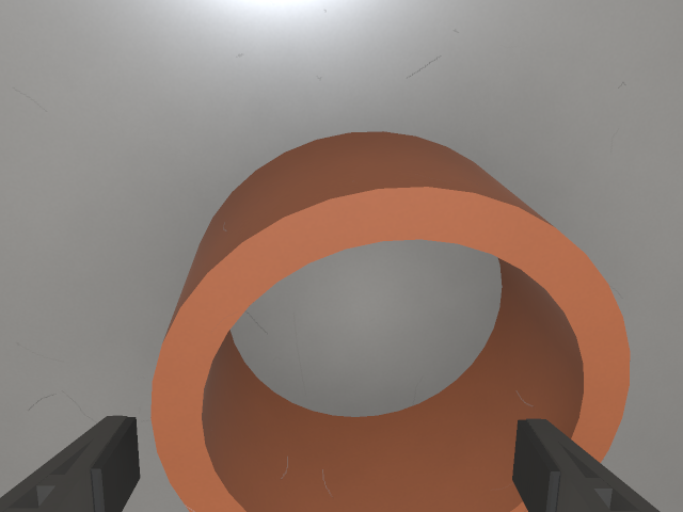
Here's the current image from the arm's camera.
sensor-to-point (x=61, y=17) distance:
5 inches
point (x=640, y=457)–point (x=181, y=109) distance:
7 inches
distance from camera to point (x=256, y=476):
5 inches
